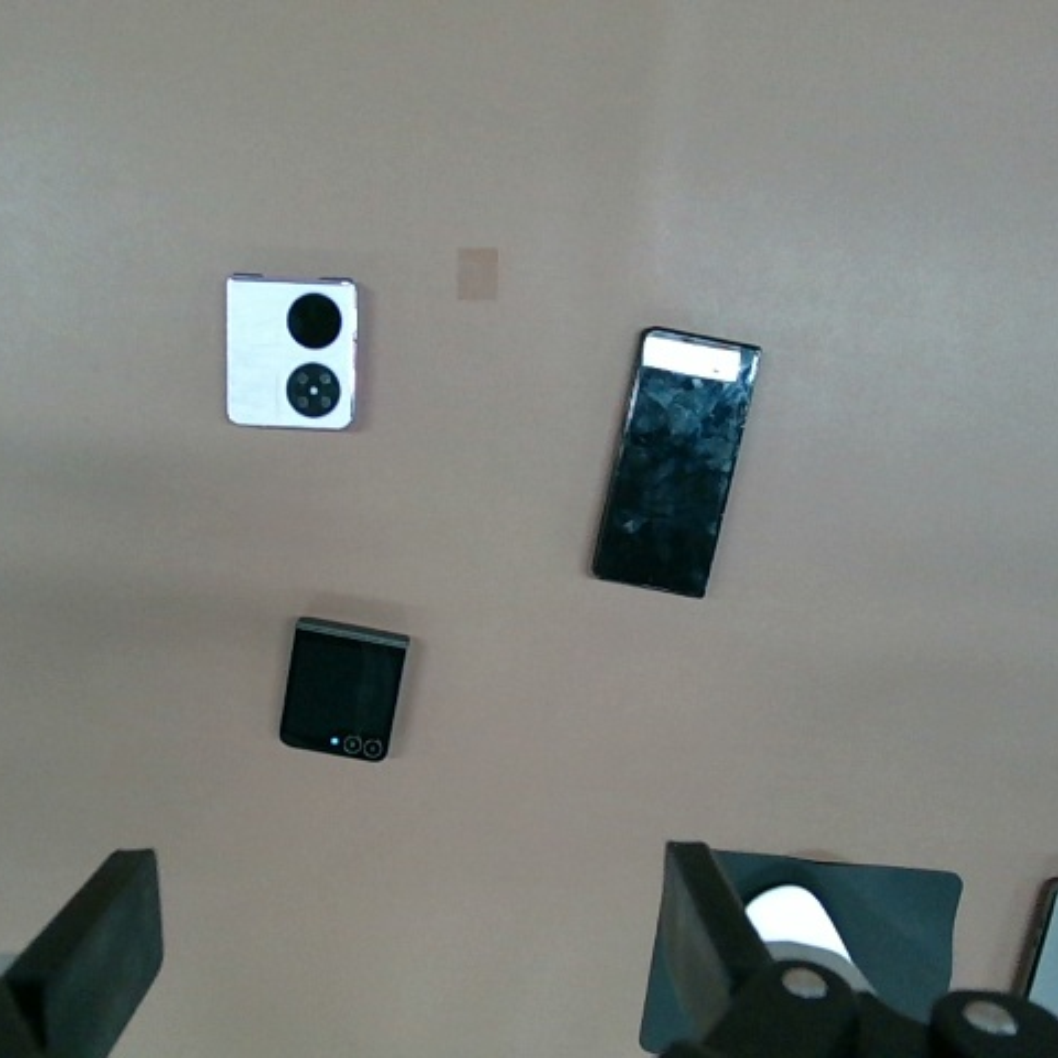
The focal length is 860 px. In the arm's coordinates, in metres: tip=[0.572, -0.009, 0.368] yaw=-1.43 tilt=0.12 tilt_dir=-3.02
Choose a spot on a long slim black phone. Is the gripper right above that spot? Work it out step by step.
Long slim black phone: at (677, 463)
Going straight down, the gripper lands at: (454, 514)
Gap right in the picture ≈ 0.138 m
Gap up in the picture ≈ 0.030 m
Picture right, in the arm's axes = (cos(yaw), sin(yaw)) = (cos(-1.43), sin(-1.43)) = (0.140, -0.990)
Picture up, in the arm's axes = (-sin(yaw), cos(yaw)) = (0.990, 0.140)
Move = gap right · picture right + gap up · picture up = 0.138 · (0.140, -0.990) + 0.030 · (0.990, 0.140) = (0.049, -0.132) m
Target = tip + move = (0.572, -0.009) + (0.049, -0.132) = (0.621, -0.141) m
Distance to move = √(0.049² + (-0.132)²) = 0.141 m
Lined up (within 0.02 m)? 0.141 ≥ 0.02, so no
